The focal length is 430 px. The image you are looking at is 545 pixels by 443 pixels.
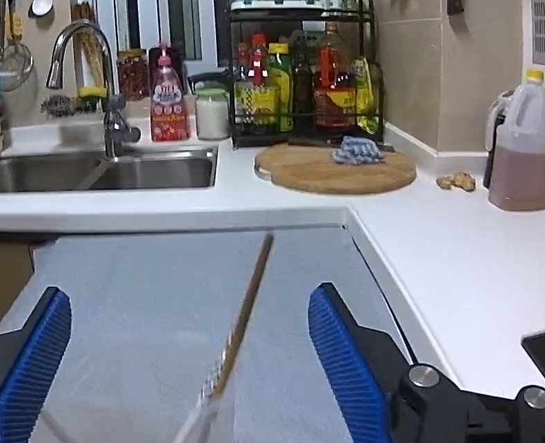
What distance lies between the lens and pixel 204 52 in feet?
3.99

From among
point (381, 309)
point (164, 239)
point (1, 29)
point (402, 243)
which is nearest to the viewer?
point (381, 309)

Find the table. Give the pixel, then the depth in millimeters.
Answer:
(154, 289), 555 millimeters

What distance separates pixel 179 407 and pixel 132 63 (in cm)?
111.3

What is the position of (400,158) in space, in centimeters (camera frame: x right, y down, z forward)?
(29.0, -13.5, 91.5)

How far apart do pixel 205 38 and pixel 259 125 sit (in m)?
0.38

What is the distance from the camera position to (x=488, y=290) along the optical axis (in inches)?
18.34

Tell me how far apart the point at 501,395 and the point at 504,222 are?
1.343ft

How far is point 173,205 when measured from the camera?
71.8 centimetres

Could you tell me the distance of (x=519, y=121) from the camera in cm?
63.5

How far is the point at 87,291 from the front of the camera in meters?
0.54

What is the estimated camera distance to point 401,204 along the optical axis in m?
0.72

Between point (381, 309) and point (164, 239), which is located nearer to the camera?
point (381, 309)

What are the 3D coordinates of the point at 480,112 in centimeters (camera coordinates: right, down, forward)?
(44.1, -21.0, 78.3)

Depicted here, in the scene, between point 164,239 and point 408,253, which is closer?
point 408,253

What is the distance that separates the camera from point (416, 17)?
81.7 centimetres

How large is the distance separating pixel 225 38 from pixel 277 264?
0.86 m

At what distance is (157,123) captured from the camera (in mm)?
1128
